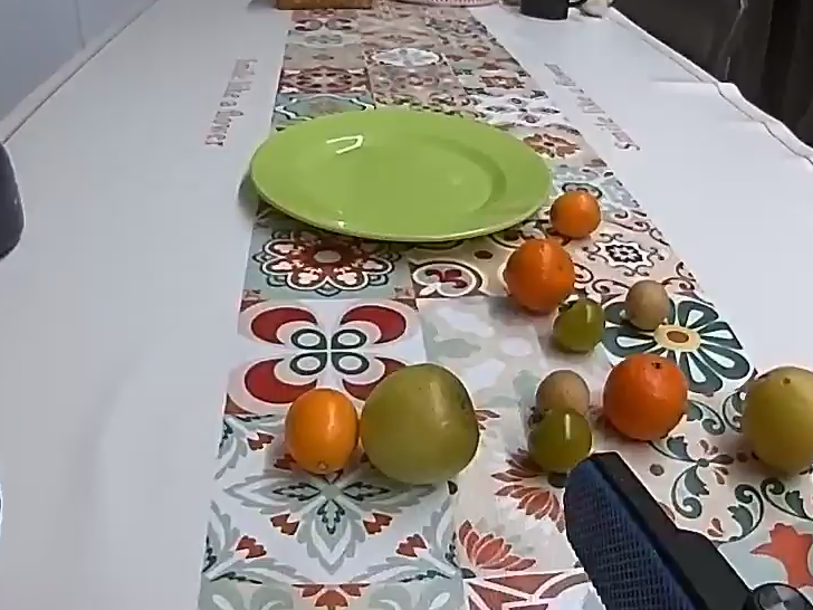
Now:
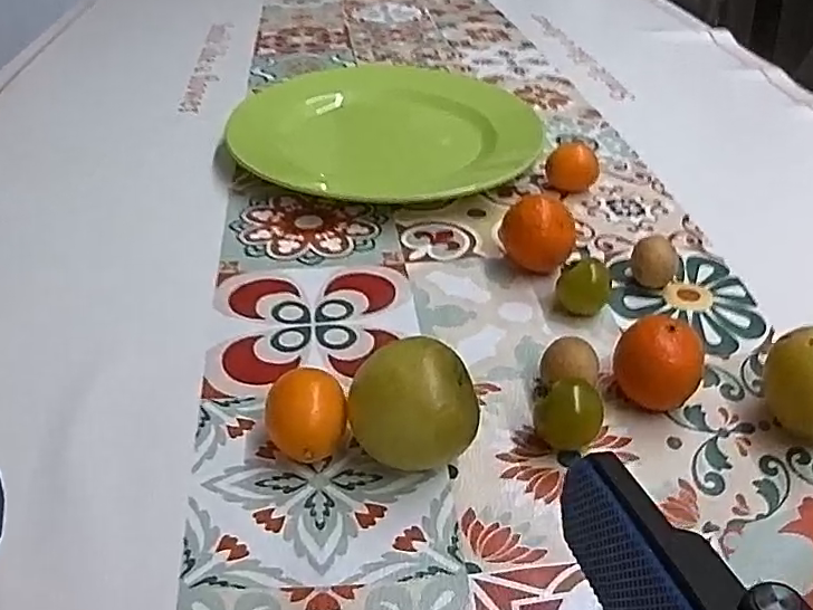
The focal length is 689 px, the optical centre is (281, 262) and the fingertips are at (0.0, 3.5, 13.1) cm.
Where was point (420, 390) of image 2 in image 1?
[426, 412]
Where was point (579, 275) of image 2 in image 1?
[575, 315]
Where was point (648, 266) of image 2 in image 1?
[641, 309]
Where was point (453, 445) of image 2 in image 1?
[454, 463]
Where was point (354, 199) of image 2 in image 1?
[370, 237]
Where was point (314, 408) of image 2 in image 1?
[329, 424]
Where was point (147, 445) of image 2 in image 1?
[169, 453]
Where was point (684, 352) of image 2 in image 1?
[668, 387]
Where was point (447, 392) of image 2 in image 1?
[450, 414]
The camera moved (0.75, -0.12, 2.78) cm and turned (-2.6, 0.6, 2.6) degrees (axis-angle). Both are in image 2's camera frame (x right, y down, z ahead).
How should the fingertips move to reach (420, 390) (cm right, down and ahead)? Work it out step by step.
In image 1: (426, 412)
Lens distortion: small
With the camera's turn undone = (426, 412) rotated by (2.6, -0.6, -2.6) degrees = (423, 373)
Parallax in y = 373 − 390 = -17 px
Pixels from centre = 373 − 262 = 111 px
Depth = (focal length × move down − pixels from centre × move ahead) ÷ parallax = (689 × (-0.12) − 111 × 2.78) ÷ (-17) = (-82.68 − 308.58) ÷ (-17) = -391.26 ÷ (-17) = 23.0 cm
Right of the camera ≈ 4.8 cm
Down from the camera ≈ 4.4 cm
Offset = (right, down, depth) − fingertips = (4.8, 4.4, 23.0) − (0.0, 3.5, 13.1) = (4.8, 0.9, 9.9) cm
Would the fingertips close on that exact spot? no
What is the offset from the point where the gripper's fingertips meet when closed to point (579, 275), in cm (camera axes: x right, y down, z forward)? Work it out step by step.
In image 1: (575, 315)
Lens distortion: too large to triangulate
Depth ≈ 30.4 cm
Right of the camera ≈ 14.1 cm
Down from the camera ≈ 0.6 cm
Offset = (right, down, depth) − fingertips = (14.1, 0.6, 30.4) − (0.0, 3.5, 13.1) = (14.1, -2.9, 17.3) cm
Would the fingertips close on that exact spot? no
